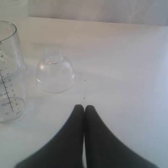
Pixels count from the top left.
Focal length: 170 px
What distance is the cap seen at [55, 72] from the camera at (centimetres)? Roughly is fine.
That's 35 cm.
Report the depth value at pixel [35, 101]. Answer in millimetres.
344 mm, roughly.
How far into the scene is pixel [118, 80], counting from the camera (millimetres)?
403 mm or so.
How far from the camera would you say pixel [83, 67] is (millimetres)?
Its depth is about 442 mm.
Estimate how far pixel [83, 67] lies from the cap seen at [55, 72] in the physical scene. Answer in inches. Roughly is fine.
I'd say 4 in.
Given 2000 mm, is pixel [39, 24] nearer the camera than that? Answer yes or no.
Yes.
